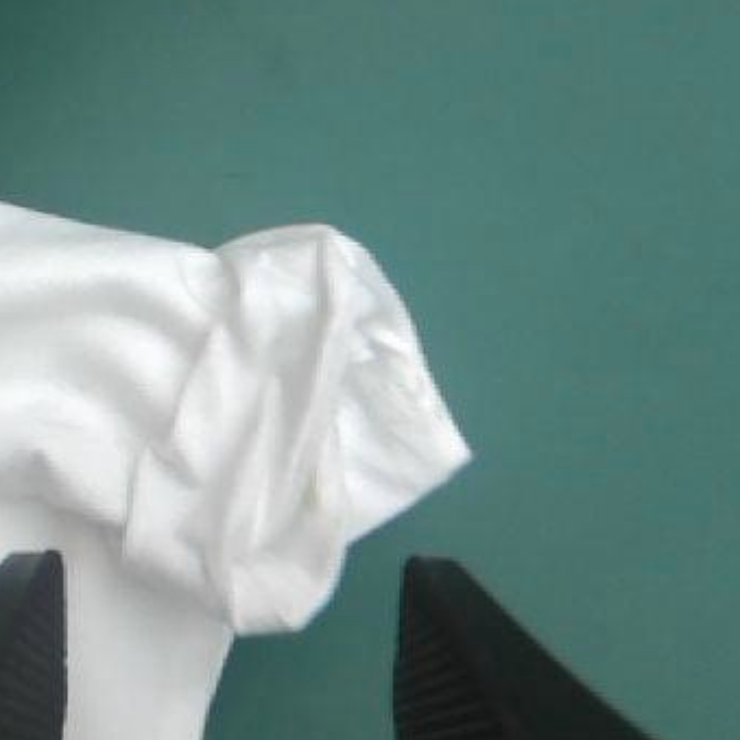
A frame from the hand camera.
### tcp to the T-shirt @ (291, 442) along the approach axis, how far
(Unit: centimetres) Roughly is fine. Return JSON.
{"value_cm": 6}

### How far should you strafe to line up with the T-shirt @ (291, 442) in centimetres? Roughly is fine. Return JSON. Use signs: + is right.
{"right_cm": 1}

